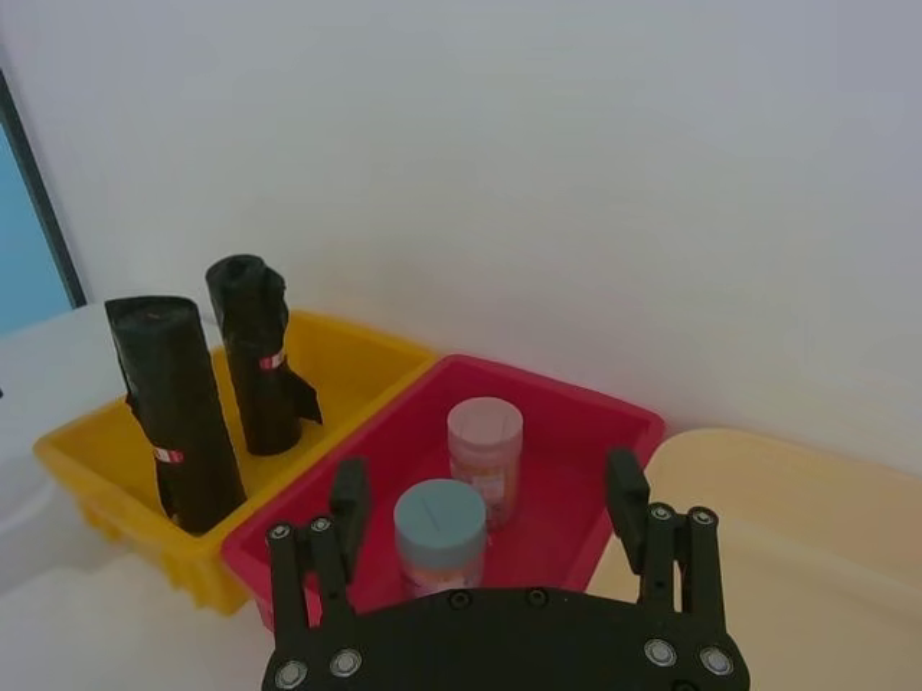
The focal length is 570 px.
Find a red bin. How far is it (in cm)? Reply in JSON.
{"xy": [575, 419], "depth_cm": 42.1}
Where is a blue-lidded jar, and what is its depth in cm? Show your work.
Location: (440, 524)
Endpoints: (396, 537), (486, 537)
Size in pixels = 486 - 396 = 90 px
True size: about 4.6 cm
Depth = focal length * true size / size in pixels = 570 * 4.6 / 90 = 29.1 cm
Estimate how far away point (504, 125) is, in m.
0.375
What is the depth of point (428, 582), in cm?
29.8
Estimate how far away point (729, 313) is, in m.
0.351
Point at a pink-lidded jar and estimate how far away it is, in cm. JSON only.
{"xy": [484, 434], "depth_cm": 36.0}
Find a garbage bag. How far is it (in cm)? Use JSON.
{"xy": [172, 409], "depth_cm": 33.5}
